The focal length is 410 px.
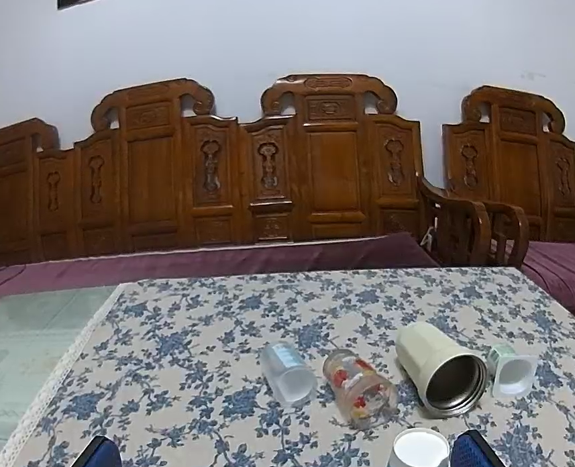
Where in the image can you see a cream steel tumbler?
(439, 369)

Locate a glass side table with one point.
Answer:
(20, 329)

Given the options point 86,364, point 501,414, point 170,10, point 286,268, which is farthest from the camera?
point 170,10

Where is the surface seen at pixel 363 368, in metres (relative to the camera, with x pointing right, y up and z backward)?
(0.094, -0.161, -0.474)

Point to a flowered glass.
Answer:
(359,389)

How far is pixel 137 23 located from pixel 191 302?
1333 millimetres

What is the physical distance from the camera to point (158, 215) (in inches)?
62.78

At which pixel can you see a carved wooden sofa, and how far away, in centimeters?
(255, 181), 158.9 centimeters

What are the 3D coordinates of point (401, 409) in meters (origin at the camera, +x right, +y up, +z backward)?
(0.148, -0.221, -0.479)

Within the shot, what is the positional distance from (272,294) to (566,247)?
1.33 m

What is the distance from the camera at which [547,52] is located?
150.2cm

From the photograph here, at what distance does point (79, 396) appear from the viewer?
513 millimetres

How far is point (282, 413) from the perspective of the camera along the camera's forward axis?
0.48 metres

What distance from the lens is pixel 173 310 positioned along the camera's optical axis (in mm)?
788

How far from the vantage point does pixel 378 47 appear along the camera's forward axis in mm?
1548

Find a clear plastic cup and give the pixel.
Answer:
[288, 374]

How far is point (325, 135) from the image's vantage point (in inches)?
62.27

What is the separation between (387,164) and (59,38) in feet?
5.02

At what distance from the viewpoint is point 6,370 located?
1.951 ft

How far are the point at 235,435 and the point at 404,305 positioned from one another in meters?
0.44

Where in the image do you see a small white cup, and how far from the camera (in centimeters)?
[513, 370], 47.8 centimeters

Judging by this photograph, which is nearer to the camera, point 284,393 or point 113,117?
point 284,393
